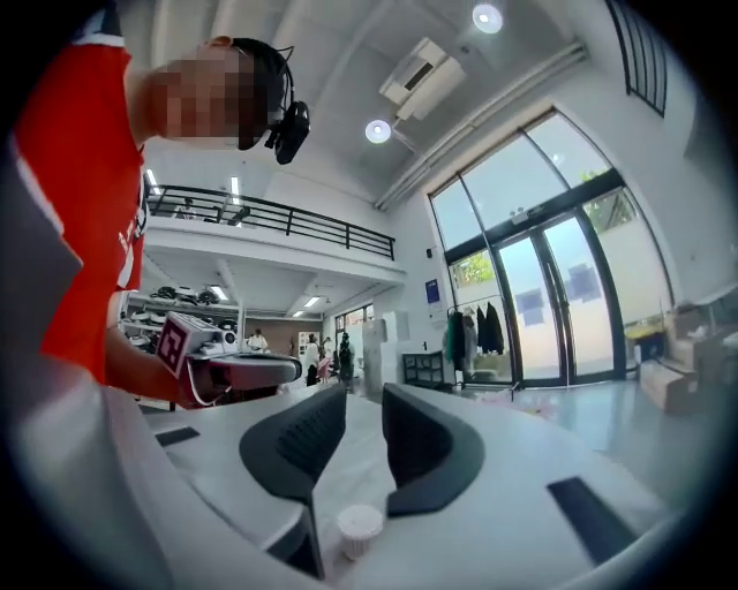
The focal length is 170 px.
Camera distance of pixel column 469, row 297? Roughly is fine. roughly 274 cm
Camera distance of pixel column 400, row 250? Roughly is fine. roughly 390 cm
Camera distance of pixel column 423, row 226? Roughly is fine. roughly 337 cm
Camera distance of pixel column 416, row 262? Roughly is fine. roughly 346 cm
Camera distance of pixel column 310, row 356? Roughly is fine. roughly 362 cm
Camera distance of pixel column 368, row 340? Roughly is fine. roughly 399 cm
